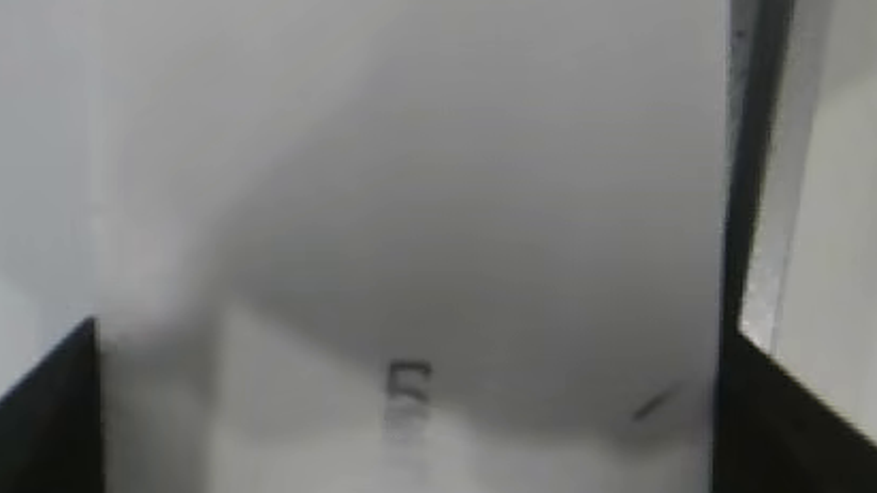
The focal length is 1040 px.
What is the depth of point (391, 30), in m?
0.094
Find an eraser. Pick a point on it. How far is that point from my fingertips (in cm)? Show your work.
Where the fingertips would meet: pixel (402, 381), depth ≈ 12.1 cm
Eraser: pixel (408, 116), depth ≈ 9.5 cm
Forward = object depth - fingertip depth = 9.5 - 12.1 = -2.6 cm
Right of the fingertips ≈ 0.1 cm
Down from the fingertips ≈ -3.0 cm
Total distance = sqrt(forward^2 + right^2 + down^2) = sqrt((-2.6)^2 + 0.1^2 + (-3.0)^2) = 4.0 cm
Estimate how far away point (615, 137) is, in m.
0.095
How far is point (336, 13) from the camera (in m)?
0.094
